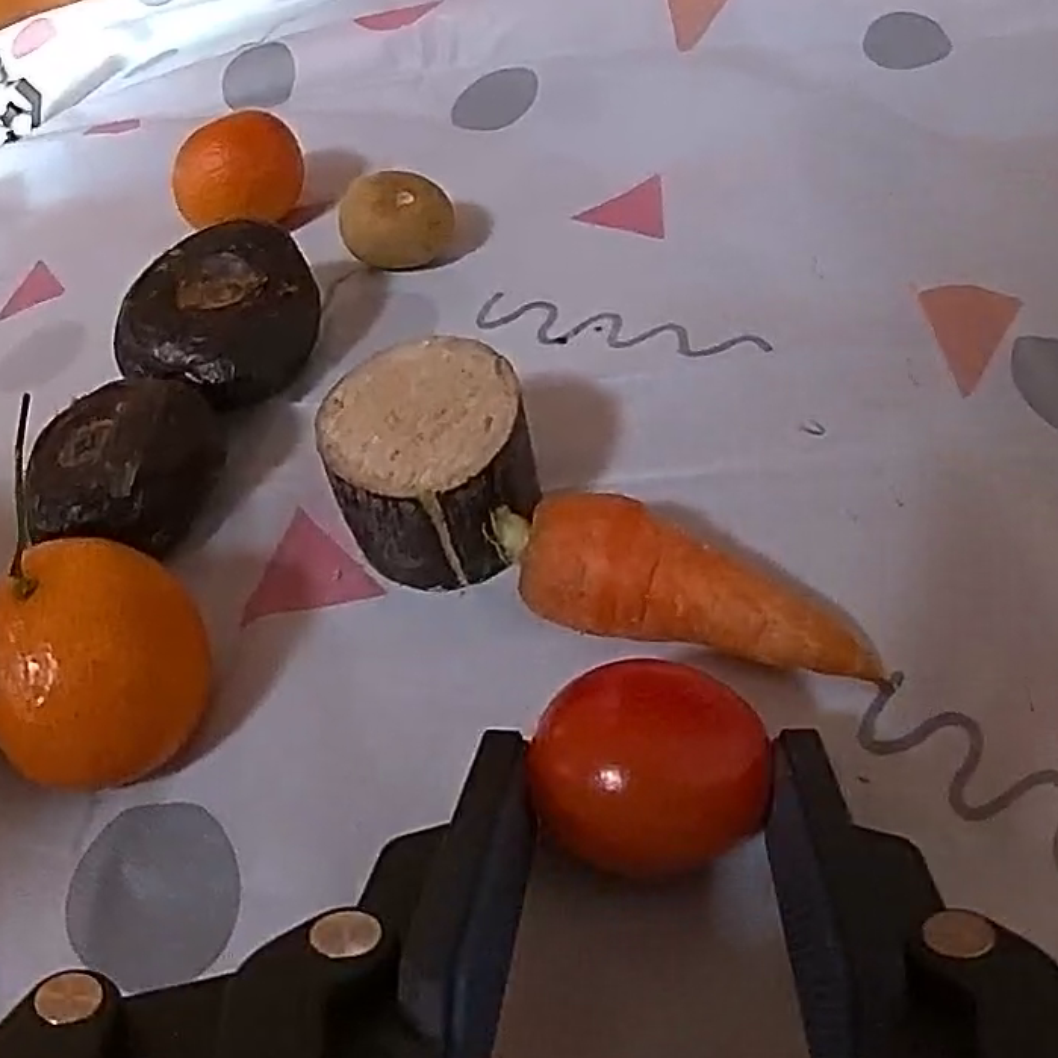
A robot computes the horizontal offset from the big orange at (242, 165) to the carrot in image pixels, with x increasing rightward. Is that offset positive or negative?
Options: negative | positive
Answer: positive
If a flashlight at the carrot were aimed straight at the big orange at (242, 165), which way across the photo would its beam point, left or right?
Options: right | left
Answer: left
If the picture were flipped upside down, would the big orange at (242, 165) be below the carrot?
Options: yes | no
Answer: yes
